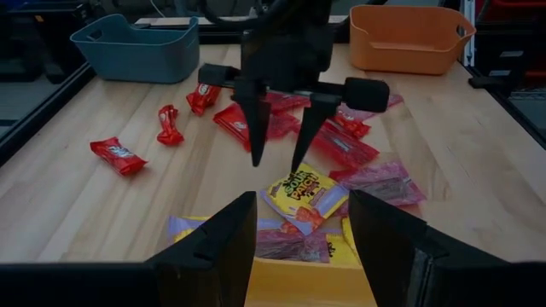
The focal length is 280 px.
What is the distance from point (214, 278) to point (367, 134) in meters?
0.37

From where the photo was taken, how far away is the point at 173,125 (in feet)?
1.30

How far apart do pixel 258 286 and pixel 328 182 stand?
13.5 cm

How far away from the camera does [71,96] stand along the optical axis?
1.576 ft

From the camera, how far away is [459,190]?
0.32 meters

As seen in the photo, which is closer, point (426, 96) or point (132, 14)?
point (426, 96)

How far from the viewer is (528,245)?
0.27 meters

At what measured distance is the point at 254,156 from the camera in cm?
29.8

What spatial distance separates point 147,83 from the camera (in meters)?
0.51

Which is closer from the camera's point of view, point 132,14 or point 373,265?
point 373,265

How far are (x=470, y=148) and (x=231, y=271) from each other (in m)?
0.41

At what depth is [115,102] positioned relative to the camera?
0.47 m

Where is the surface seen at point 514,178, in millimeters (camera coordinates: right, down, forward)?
(288, 28, 329)

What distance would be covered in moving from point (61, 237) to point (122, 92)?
288 millimetres

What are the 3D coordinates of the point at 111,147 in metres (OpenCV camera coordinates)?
(-0.214, -0.011, 0.359)

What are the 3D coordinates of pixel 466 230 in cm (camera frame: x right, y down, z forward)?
(19.7, 7.7, 28.2)

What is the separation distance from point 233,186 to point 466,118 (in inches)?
14.21

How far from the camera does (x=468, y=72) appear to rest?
1.697 feet

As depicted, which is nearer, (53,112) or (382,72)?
(53,112)

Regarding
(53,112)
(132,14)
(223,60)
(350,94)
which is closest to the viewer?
(350,94)

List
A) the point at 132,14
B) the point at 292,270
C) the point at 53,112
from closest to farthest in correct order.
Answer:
the point at 292,270 < the point at 53,112 < the point at 132,14

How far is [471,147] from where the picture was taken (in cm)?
36.8

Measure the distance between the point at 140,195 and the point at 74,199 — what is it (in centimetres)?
7.7
